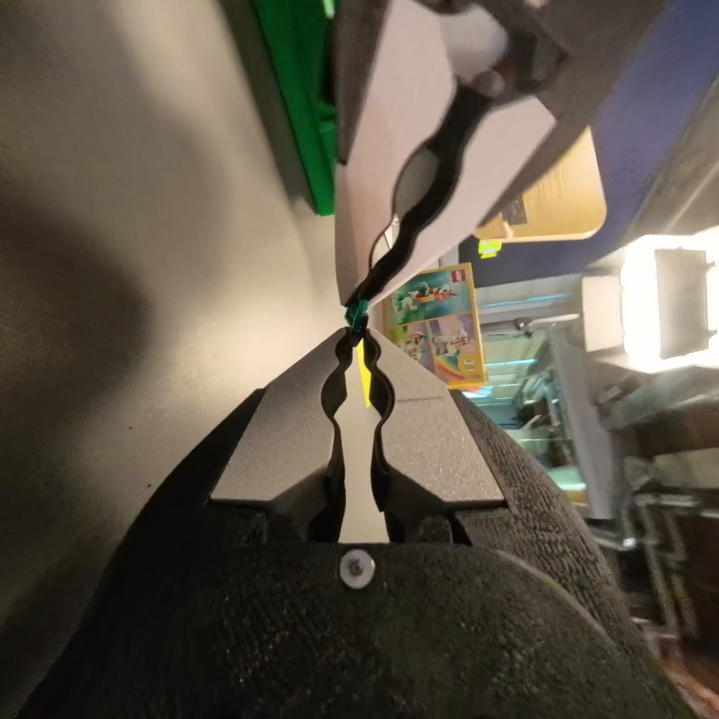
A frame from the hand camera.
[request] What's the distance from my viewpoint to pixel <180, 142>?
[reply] Estimated at 124 millimetres.
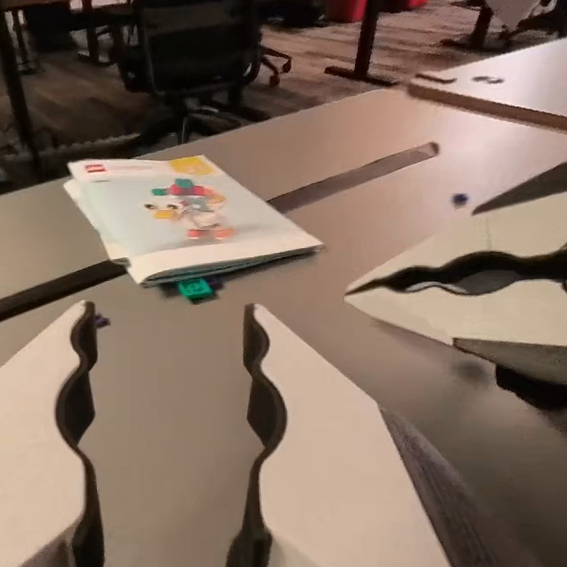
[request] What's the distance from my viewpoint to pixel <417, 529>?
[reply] Estimated at 73 millimetres.
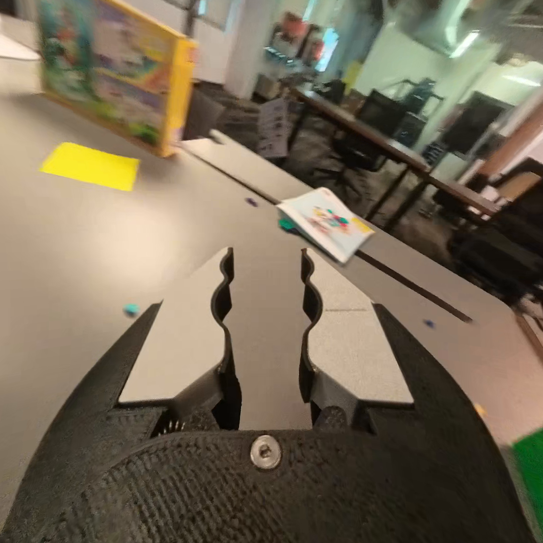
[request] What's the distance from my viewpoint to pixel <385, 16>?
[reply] Estimated at 4741 millimetres.
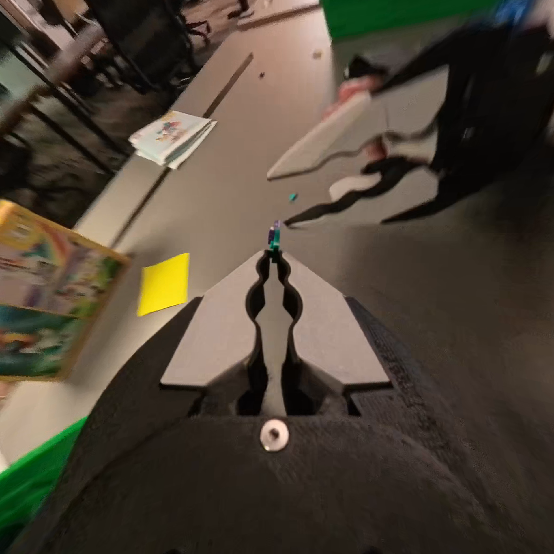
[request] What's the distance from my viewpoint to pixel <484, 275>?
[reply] Estimated at 187 millimetres.
